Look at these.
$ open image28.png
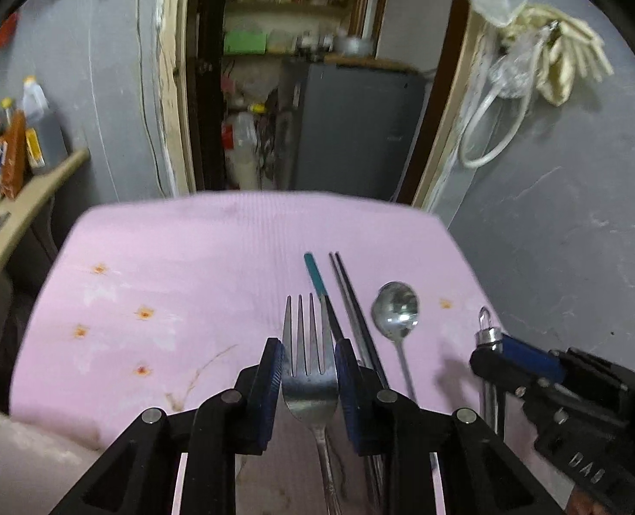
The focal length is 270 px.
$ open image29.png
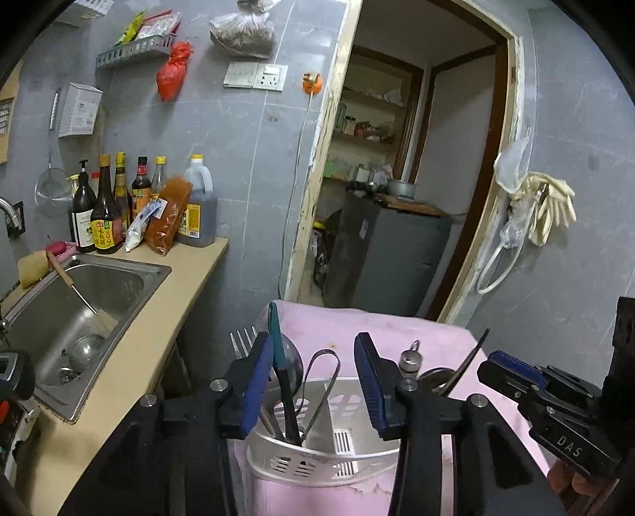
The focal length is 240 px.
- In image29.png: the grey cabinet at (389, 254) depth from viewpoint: 118.5 cm.
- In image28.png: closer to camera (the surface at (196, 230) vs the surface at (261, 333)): The surface at (261, 333).
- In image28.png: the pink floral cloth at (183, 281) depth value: 19.8 cm.
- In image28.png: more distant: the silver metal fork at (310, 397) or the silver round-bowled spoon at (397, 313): The silver round-bowled spoon.
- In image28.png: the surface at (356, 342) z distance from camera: 18.9 cm.
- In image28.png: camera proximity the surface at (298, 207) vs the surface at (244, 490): The surface at (244, 490).
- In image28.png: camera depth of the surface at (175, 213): 24.4 cm.
